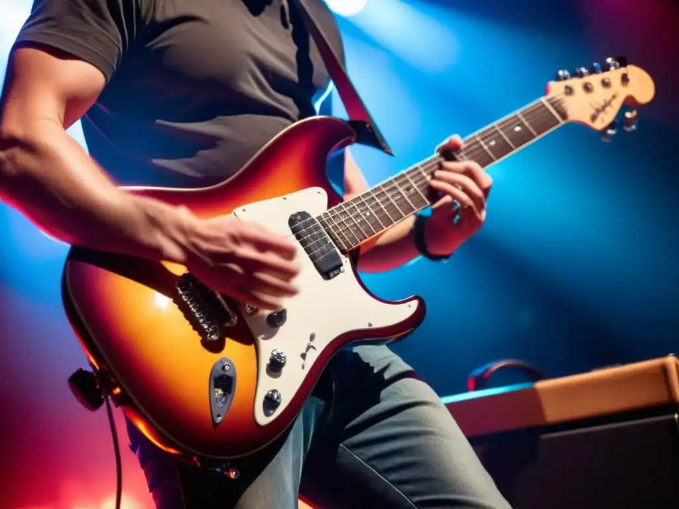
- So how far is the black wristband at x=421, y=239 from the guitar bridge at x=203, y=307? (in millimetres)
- about 443 millimetres
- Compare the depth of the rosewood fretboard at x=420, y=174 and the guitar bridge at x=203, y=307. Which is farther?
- the rosewood fretboard
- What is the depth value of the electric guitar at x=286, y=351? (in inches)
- about 38.5 inches
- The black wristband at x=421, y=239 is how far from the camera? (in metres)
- about 1.289 metres
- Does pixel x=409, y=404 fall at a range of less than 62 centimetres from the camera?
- nope
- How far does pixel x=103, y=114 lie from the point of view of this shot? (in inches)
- about 43.8 inches
